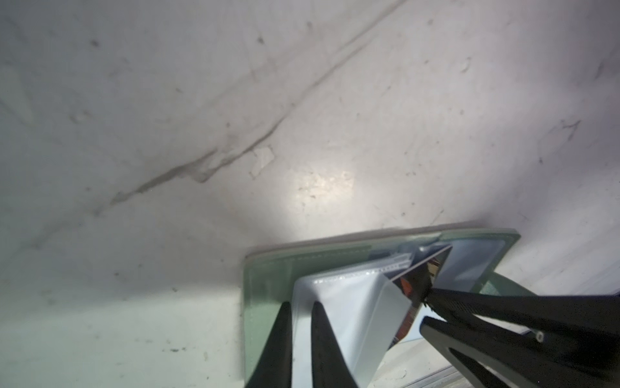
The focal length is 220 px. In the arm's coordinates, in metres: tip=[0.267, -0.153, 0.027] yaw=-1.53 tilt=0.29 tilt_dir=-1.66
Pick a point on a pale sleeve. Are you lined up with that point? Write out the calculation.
Pale sleeve: pixel (339, 302)
Where the gripper would land: (301, 296)
Gap right in the picture ≈ 0.020 m
Gap up in the picture ≈ -0.013 m
Picture right, in the arm's axes = (cos(yaw), sin(yaw)) = (cos(-1.53), sin(-1.53)) = (0.041, -0.999)
Picture up, in the arm's axes = (-sin(yaw), cos(yaw)) = (0.999, 0.041)
Move = gap right * picture right + gap up * picture up = 0.020 * (0.041, -0.999) + (-0.013) * (0.999, 0.041) = (-0.012, -0.021) m
New position = tip + move = (0.267, -0.153) + (-0.012, -0.021) = (0.255, -0.174) m
Length of the move = sqrt((-0.012)^2 + (-0.021)^2) = 0.024 m
Lined up (within 0.02 m)? 0.024 >= 0.02, so no
